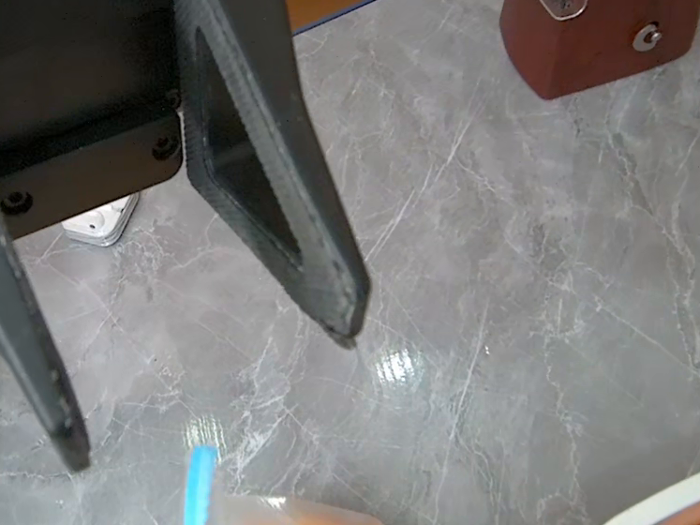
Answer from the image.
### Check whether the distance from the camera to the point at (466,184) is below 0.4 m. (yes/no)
no

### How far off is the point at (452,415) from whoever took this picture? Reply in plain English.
It's about 0.418 m away.

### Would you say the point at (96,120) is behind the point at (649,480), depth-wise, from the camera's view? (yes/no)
no

